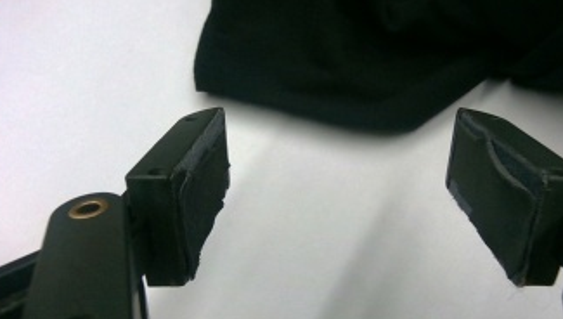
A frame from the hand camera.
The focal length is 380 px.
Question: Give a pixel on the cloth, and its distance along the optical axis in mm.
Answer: (430,19), 190 millimetres

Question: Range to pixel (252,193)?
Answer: about 173 millimetres

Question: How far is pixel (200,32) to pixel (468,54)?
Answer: about 165 millimetres

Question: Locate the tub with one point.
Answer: not in view

